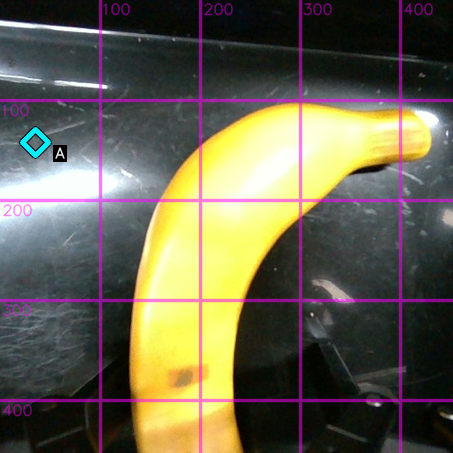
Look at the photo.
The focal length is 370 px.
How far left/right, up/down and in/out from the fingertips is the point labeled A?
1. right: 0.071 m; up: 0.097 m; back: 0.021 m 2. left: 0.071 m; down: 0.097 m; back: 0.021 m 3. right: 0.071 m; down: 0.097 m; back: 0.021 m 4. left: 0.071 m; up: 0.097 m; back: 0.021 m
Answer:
4
